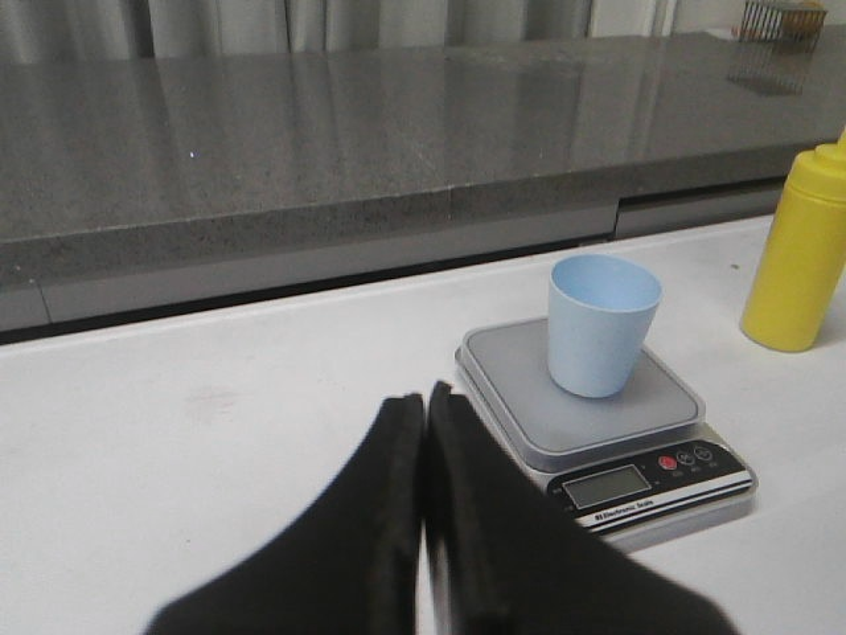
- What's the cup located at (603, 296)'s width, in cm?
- 6.6 centimeters.
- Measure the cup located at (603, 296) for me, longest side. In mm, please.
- 103 millimeters.
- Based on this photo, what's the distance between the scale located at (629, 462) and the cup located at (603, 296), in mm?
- 118 millimeters.
